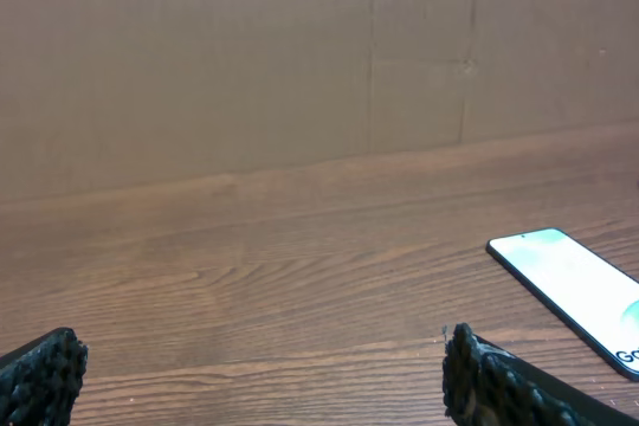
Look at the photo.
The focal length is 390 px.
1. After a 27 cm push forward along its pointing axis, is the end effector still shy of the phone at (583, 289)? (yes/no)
No.
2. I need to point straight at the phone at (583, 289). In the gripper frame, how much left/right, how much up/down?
Right: 25.7 cm, then down: 11.9 cm.
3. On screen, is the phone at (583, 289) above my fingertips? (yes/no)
Yes.
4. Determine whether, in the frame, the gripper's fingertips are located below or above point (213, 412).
Above.
